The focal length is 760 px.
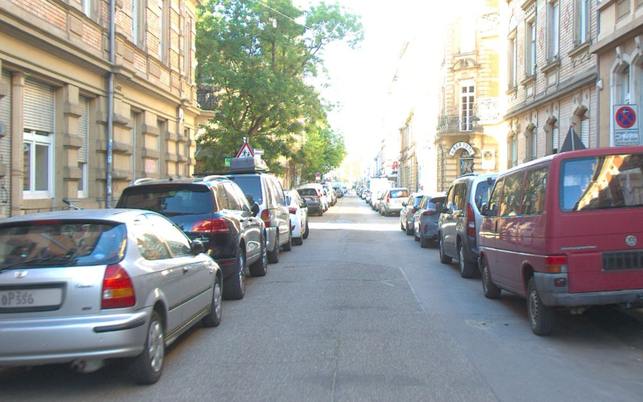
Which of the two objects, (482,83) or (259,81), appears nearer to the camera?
(259,81)

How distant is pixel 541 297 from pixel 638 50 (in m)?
8.86

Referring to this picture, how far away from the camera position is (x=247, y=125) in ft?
153

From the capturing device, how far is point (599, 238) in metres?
7.60

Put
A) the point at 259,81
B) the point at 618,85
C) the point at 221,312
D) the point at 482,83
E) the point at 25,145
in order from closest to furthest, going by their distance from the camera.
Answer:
1. the point at 221,312
2. the point at 25,145
3. the point at 618,85
4. the point at 259,81
5. the point at 482,83

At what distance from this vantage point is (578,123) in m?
19.6

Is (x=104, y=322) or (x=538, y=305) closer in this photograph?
(x=104, y=322)

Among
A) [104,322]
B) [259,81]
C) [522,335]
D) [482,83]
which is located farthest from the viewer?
[482,83]

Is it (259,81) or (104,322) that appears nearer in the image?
(104,322)

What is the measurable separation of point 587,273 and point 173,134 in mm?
19561

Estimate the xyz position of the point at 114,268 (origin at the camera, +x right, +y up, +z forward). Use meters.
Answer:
(-1.56, -0.49, 5.88)

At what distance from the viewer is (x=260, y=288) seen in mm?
12083

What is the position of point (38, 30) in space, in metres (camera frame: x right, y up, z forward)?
(-5.26, 3.02, 14.47)

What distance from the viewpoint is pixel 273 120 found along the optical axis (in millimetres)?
44383

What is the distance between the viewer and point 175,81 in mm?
25392

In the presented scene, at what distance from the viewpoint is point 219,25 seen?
3778cm

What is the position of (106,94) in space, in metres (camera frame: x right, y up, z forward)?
(-5.27, 2.51, 19.01)

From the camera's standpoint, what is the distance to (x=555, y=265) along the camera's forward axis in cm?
774

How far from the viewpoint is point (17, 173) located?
1464 cm

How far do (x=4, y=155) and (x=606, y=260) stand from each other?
10867 millimetres

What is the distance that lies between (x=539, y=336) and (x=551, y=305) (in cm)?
45

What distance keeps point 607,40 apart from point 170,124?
1439cm

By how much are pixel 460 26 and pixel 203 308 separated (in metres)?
39.2
